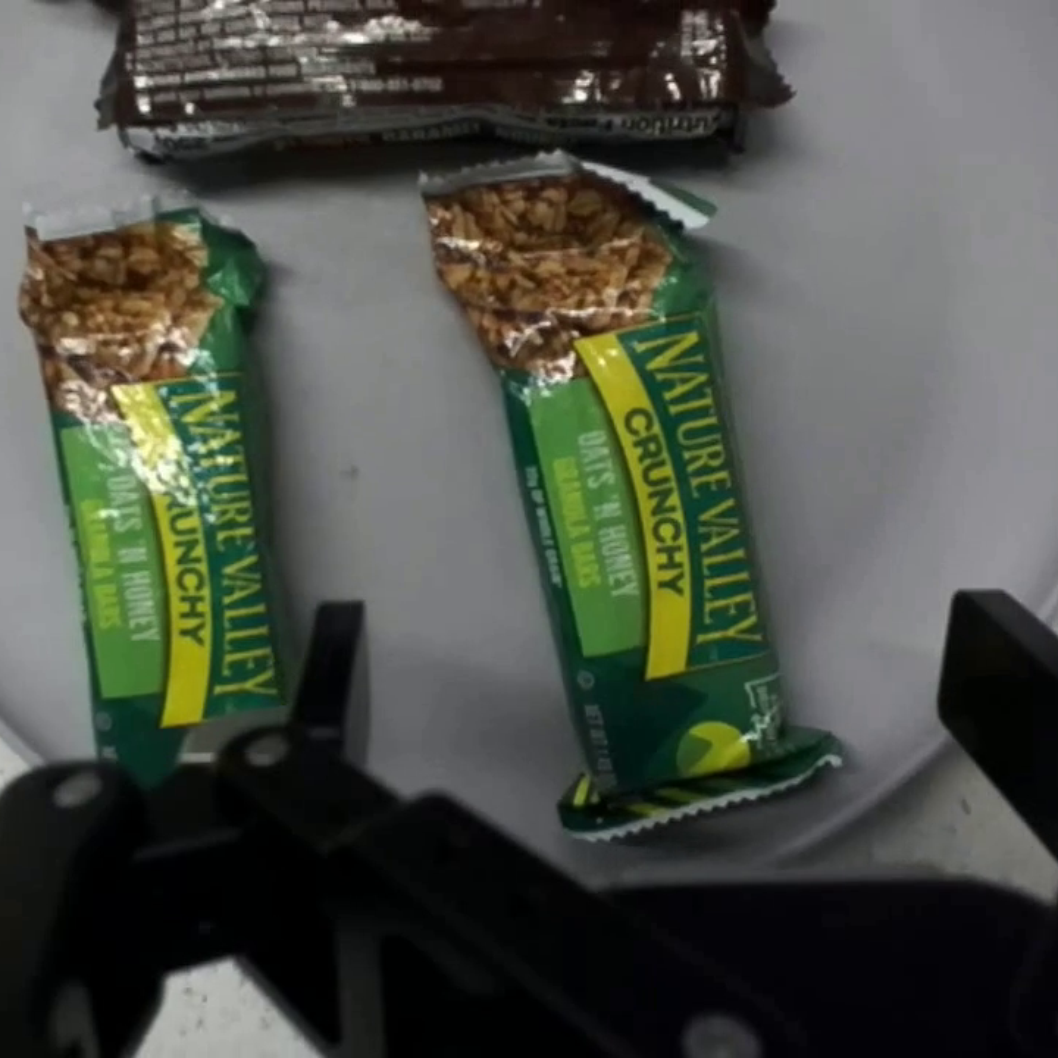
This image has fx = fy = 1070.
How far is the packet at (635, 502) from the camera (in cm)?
19.8
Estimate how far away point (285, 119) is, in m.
0.20
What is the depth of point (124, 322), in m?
0.21
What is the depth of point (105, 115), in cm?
20.8
